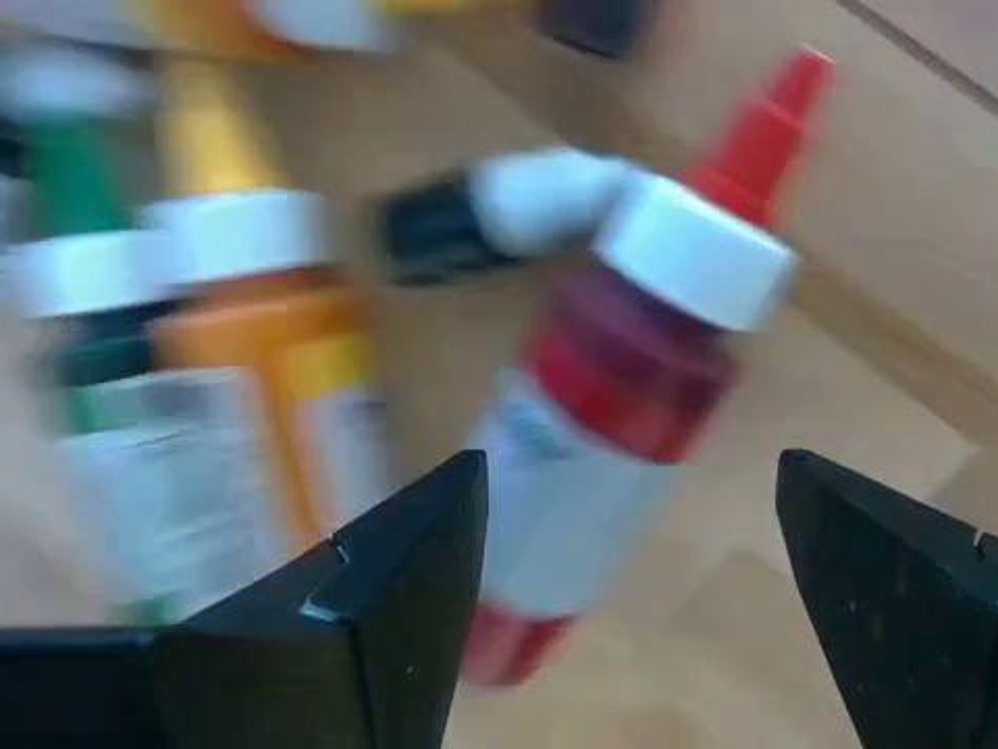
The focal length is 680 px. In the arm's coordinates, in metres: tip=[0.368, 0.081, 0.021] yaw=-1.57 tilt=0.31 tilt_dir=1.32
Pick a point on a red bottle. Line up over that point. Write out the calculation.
Red bottle: at (599, 396)
Going straight down, the gripper lands at: (650, 488)
Error right in the picture ≈ -0.007 m
Error up in the picture ≈ 0.016 m
Picture right, in the arm's axes = (cos(yaw), sin(yaw)) = (cos(-1.57), sin(-1.57)) = (0.001, -1.000)
Picture up, in the arm's axes = (-sin(yaw), cos(yaw)) = (1.000, 0.001)
Move = error right · picture right + error up · picture up = -0.007 · (0.001, -1.000) + 0.016 · (1.000, 0.001) = (0.016, 0.007) m
New position = tip + move = (0.368, 0.081) + (0.016, 0.007) = (0.384, 0.088) m
Distance to move = √(0.016² + 0.007²) = 0.017 m
Lined up to begin with (within 0.02 m)? 0.017 < 0.02, so yes
